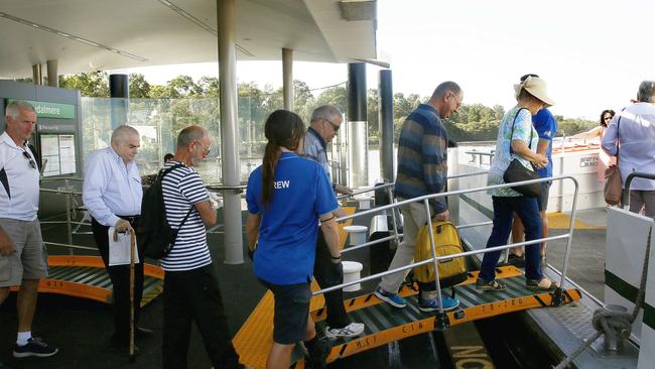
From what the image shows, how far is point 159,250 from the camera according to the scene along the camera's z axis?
351 cm

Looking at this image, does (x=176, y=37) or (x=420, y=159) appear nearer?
(x=420, y=159)

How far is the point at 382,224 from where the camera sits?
7.16 m

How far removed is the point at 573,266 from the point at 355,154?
8.55 m

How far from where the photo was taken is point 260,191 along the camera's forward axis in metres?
3.18

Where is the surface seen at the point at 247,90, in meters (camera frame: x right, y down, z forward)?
(-4.56, -5.36, 31.95)

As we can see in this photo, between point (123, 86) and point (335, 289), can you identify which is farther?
point (123, 86)

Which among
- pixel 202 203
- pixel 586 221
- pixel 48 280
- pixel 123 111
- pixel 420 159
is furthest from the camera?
pixel 123 111

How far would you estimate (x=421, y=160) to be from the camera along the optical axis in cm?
438

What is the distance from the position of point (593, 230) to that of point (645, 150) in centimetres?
433

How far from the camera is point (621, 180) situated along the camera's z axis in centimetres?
561

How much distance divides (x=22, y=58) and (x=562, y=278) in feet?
45.1

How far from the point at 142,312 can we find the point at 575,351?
4.00 m

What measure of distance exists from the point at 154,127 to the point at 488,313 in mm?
12565

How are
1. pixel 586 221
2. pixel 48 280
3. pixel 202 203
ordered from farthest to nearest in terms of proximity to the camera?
pixel 586 221 > pixel 48 280 > pixel 202 203

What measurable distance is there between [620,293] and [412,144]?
5.80ft

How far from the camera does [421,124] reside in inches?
168

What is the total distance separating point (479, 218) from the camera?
293 inches

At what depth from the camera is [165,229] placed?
3.51 metres

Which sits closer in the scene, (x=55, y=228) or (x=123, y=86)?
(x=55, y=228)

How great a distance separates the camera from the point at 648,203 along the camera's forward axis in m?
5.38

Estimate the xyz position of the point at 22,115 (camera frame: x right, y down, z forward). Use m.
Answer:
(-2.28, -0.52, 4.20)

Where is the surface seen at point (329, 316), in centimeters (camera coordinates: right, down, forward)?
(1, 101, 430)
